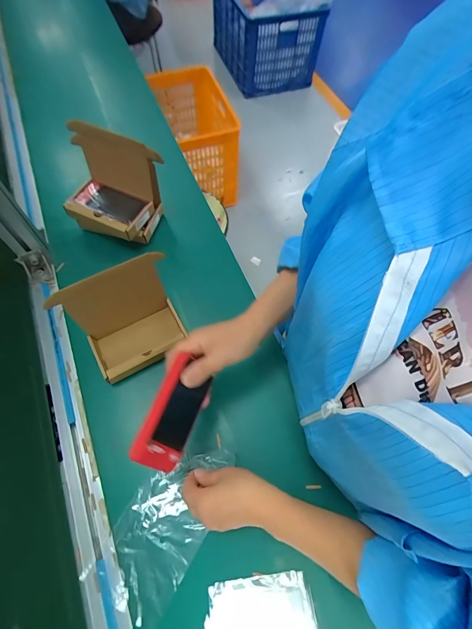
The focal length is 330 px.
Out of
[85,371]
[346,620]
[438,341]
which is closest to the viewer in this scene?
[438,341]

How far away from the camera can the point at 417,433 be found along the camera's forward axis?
0.151 metres

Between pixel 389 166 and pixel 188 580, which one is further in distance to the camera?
pixel 188 580

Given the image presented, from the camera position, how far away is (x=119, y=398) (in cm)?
49.6

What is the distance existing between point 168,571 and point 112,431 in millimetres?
186

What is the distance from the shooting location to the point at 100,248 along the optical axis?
0.616m

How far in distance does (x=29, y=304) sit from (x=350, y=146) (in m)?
0.564

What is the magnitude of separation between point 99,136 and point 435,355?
1.907ft

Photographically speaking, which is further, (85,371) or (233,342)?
(85,371)

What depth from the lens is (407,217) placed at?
178mm

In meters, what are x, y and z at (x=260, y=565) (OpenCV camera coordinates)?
(0.029, 0.301, 0.400)

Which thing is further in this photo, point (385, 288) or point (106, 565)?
point (106, 565)

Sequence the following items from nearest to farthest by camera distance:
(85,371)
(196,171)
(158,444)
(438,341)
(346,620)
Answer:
(438,341) < (158,444) < (346,620) < (85,371) < (196,171)

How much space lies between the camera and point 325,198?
0.820 ft

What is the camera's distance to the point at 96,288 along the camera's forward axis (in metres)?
0.439

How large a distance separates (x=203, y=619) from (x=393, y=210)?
0.461 m

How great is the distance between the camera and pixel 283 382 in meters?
0.514

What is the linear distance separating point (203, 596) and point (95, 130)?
658 millimetres

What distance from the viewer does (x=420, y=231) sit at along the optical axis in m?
0.172

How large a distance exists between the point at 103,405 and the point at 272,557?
30.1 centimetres

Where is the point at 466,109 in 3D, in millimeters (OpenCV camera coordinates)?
(110, -98, 160)

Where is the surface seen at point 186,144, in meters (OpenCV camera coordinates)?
(-0.214, -0.742, 1.454)

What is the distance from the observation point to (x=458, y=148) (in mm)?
163
